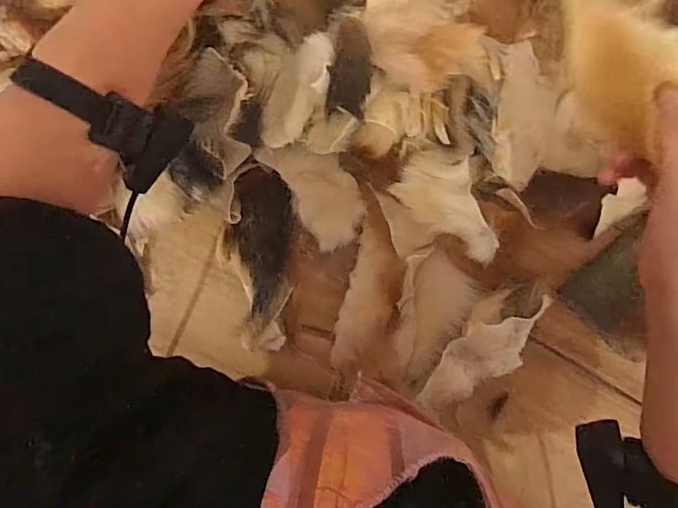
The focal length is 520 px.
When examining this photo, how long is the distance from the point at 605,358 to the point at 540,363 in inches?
2.37

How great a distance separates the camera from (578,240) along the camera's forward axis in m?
0.47

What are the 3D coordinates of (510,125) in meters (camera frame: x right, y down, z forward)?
(0.147, -0.110, 0.446)

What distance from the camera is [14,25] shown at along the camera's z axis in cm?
44.5

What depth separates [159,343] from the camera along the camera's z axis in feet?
1.66

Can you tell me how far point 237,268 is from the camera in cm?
49.7

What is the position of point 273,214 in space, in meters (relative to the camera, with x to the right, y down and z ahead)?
(-0.061, -0.037, 0.488)

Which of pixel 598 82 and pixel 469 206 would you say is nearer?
pixel 598 82

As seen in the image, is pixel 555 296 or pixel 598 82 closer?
pixel 598 82

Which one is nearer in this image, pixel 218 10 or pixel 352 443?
pixel 352 443

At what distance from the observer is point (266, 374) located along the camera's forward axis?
0.51 metres

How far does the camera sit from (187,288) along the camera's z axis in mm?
508

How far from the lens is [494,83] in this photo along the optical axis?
440mm

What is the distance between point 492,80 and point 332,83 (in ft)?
0.46

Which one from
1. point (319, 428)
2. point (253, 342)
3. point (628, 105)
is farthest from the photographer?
point (253, 342)

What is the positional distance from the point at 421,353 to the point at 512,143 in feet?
0.66

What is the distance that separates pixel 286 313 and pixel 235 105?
0.639 feet

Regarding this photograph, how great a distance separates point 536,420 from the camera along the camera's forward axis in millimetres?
498

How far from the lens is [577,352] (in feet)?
1.61

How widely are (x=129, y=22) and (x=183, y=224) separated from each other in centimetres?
20.4

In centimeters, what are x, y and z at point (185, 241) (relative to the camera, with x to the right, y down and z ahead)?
(-15.0, -1.2, 50.9)

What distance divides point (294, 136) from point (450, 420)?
0.30m

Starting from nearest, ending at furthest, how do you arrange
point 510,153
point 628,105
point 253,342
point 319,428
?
1. point 628,105
2. point 319,428
3. point 510,153
4. point 253,342
